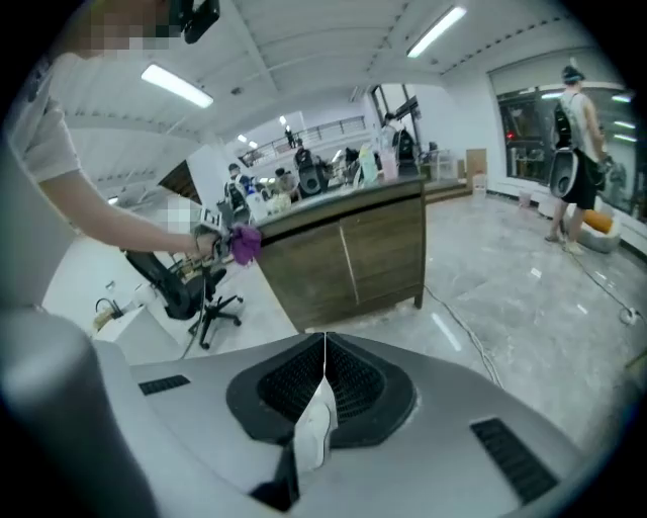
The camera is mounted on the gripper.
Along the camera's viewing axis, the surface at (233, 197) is 200.1 cm out.
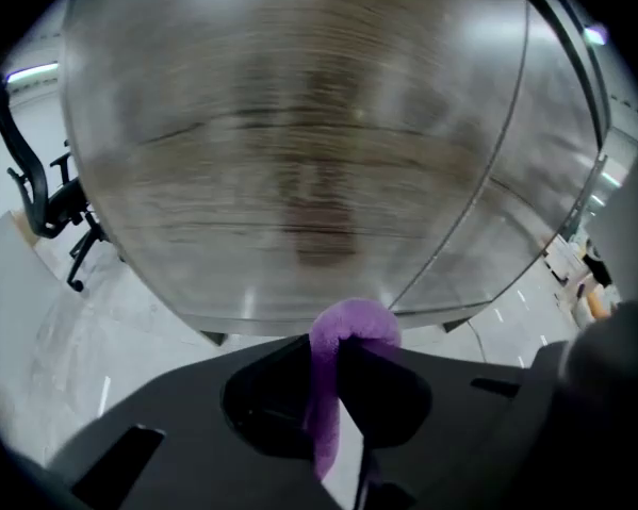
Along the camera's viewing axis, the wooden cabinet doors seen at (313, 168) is 9.3 cm out.
